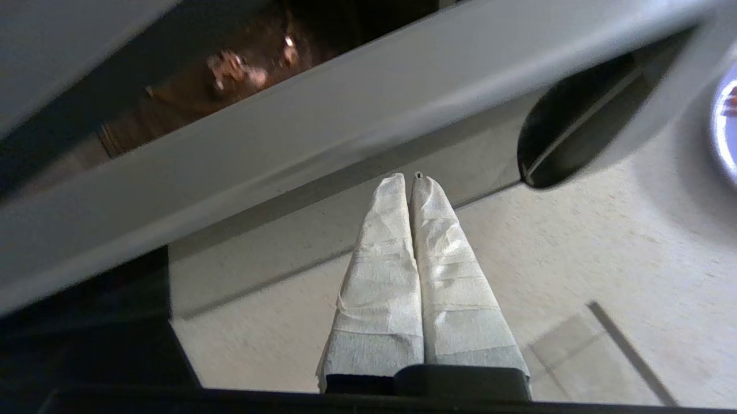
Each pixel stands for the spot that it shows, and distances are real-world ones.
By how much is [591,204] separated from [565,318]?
0.384 feet

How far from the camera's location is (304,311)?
390 millimetres

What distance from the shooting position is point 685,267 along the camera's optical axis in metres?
0.355

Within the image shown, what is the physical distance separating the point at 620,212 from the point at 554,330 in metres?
0.135

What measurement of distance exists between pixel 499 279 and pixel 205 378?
0.324 m

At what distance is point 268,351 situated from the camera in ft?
1.273

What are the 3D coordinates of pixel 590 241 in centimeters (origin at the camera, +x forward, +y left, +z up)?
(36.6, -21.9, -3.3)

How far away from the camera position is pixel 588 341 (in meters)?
0.355

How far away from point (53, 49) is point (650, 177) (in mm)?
464

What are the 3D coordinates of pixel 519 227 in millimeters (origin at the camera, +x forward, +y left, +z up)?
(377, -151, -20)

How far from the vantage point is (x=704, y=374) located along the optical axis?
340mm

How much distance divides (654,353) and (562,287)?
0.101 metres

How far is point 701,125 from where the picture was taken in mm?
371

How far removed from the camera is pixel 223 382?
38.8 cm

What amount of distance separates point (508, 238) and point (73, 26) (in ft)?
1.183

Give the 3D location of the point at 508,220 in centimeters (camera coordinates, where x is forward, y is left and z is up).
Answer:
(37.9, -14.1, -1.3)

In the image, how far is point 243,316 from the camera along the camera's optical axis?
0.397 meters

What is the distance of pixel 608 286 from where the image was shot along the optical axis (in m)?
0.358
